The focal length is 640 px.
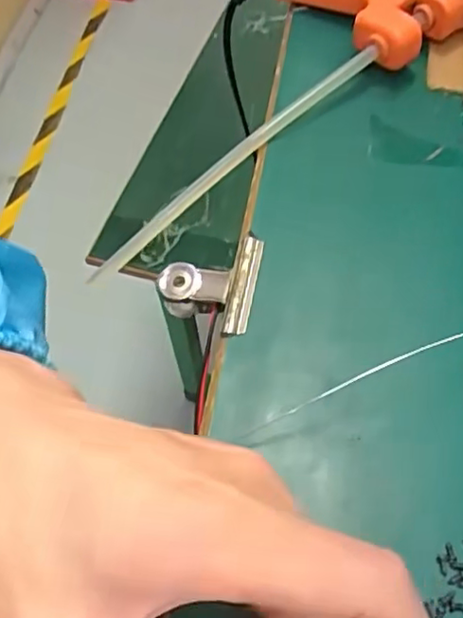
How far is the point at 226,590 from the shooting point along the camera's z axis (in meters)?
0.150

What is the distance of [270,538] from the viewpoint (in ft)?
0.489

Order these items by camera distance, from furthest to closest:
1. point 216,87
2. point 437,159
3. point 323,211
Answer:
point 216,87, point 323,211, point 437,159

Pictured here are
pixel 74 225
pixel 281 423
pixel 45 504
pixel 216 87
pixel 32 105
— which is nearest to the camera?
pixel 45 504

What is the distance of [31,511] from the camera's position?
16.9cm

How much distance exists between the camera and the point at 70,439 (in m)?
0.186

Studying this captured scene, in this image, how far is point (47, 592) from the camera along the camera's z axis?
16.3 centimetres

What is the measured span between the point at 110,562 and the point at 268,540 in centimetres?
4.1

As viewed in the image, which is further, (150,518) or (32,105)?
(32,105)

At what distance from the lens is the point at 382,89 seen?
1.141 feet

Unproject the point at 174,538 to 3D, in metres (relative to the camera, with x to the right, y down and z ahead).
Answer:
(-0.014, 0.055, 0.153)

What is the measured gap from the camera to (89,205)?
196.7 centimetres

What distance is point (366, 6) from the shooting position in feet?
1.142

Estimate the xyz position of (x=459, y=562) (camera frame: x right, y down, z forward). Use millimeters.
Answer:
(81, 90, 219)

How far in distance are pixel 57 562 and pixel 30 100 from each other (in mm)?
1457

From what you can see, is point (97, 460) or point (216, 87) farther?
point (216, 87)

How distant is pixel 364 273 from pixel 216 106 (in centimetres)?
69.2

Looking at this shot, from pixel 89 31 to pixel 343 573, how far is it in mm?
1615

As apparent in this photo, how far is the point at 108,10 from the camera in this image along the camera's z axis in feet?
5.786

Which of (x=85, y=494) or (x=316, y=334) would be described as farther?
(x=316, y=334)

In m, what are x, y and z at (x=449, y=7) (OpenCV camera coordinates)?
(0.117, -0.161, 0.347)

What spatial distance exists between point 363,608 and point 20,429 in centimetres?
11.1

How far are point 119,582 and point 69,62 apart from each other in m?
1.500
